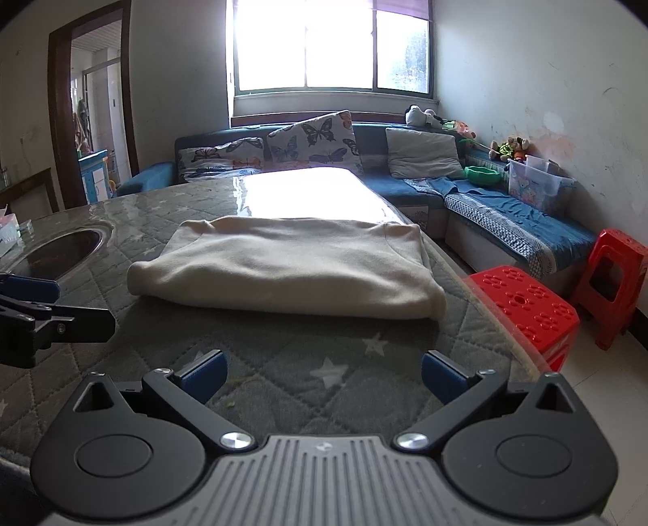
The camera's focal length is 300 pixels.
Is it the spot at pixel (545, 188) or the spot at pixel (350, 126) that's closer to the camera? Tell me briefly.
The closer one is the spot at pixel (545, 188).
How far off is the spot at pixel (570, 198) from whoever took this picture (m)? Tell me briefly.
The spot at pixel (570, 198) sits about 1.4 m away.
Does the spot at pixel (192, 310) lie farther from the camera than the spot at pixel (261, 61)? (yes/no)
No.
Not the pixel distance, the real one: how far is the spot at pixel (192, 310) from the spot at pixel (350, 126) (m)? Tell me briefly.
roughly 2.0 m
